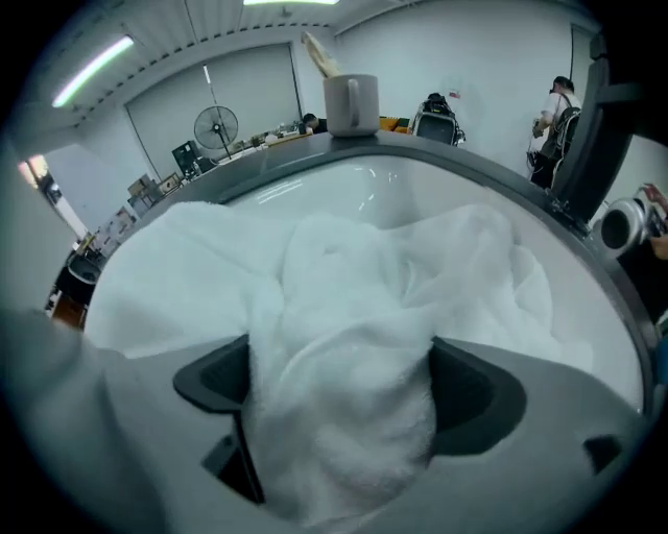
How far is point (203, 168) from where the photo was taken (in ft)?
6.08

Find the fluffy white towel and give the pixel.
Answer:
(355,292)

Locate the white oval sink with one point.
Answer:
(344, 193)

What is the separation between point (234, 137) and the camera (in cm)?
231.5

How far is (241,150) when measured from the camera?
2.86 metres

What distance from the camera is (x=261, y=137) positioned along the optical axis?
288.5 centimetres
